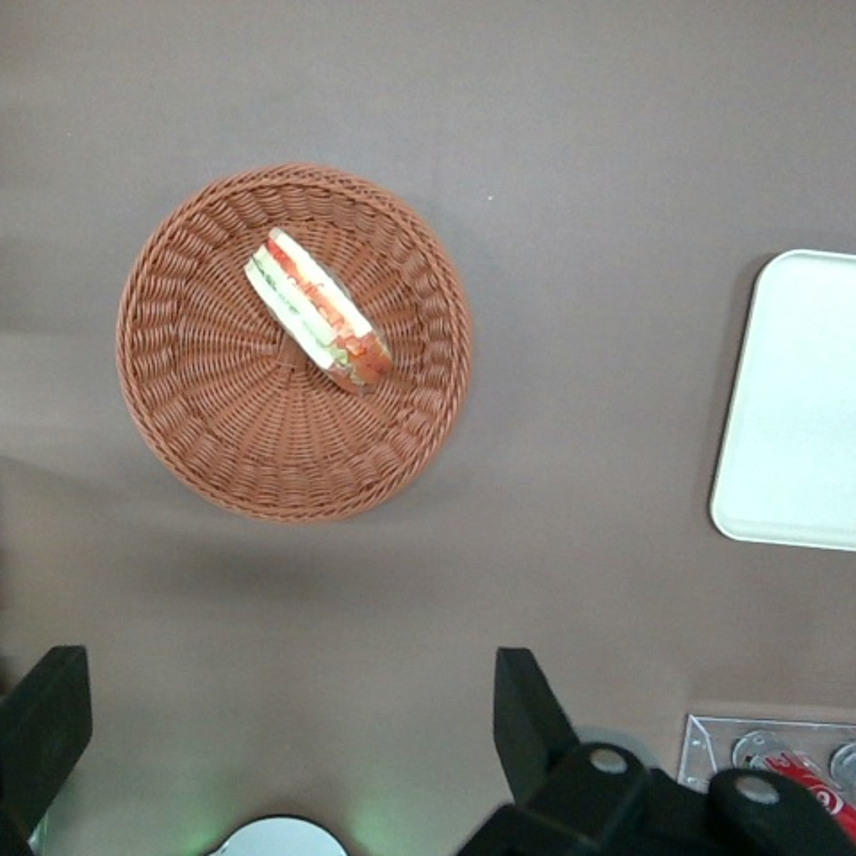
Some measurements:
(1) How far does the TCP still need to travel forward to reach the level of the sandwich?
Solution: about 0.369 m
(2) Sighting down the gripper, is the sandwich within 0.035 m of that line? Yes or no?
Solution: no
